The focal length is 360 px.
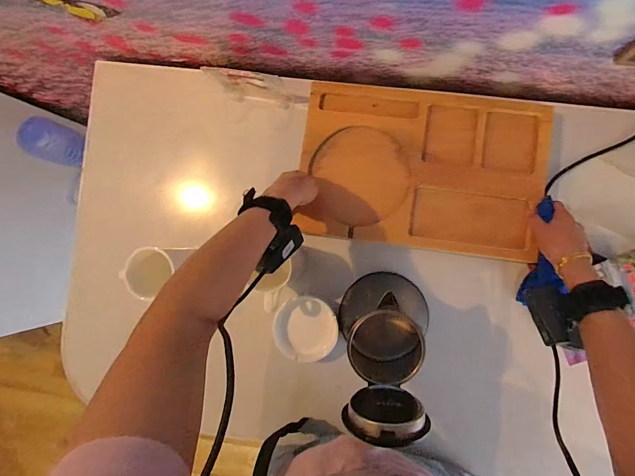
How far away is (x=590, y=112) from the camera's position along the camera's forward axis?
509 mm

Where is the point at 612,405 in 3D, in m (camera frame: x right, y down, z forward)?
(0.286, 0.162, 0.324)

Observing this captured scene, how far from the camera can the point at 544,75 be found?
492 millimetres

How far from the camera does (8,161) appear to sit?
102.8 cm

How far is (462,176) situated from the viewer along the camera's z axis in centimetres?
52.1

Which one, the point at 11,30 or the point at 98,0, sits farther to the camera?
the point at 11,30

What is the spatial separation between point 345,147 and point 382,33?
16.6cm

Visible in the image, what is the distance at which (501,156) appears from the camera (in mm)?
514

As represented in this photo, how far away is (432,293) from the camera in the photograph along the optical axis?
0.562 metres

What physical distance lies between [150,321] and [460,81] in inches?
20.86

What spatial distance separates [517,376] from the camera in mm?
540

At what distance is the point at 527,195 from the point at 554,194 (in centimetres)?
5.6

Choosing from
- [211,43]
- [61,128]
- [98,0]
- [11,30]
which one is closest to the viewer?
[98,0]

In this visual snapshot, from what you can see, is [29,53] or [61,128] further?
[61,128]

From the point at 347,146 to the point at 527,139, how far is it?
26.8 cm

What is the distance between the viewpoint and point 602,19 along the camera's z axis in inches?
14.17

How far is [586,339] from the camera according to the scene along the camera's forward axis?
1.242 ft

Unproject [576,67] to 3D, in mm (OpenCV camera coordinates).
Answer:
(350, -231, 457)

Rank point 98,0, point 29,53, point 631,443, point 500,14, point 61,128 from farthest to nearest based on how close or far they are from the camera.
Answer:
point 61,128
point 29,53
point 98,0
point 500,14
point 631,443

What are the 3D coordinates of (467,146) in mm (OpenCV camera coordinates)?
(225, -137, 523)

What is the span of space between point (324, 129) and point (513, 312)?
417 millimetres

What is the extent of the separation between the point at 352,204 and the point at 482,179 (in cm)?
19.7

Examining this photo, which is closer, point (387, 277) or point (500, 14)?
point (500, 14)
